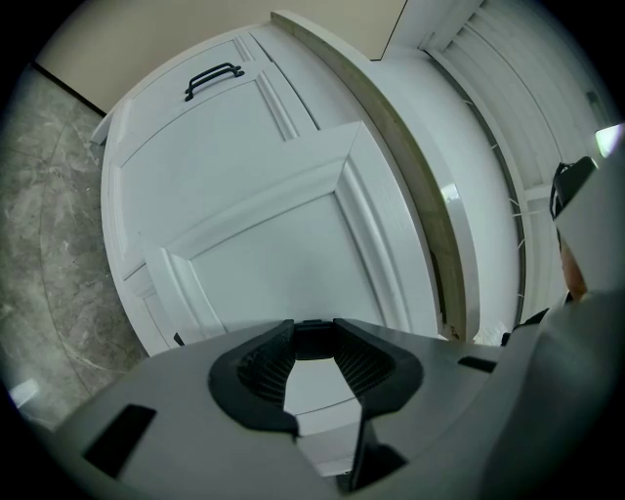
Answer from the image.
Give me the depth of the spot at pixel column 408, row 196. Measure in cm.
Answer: about 19.5 cm
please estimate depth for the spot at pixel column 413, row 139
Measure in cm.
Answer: about 14.9 cm
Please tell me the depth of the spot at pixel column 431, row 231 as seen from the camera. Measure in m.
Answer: about 0.186 m
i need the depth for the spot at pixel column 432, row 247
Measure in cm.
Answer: about 19.5 cm
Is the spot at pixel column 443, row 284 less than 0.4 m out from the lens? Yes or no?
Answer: yes
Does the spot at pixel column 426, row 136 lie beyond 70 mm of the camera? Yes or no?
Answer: yes
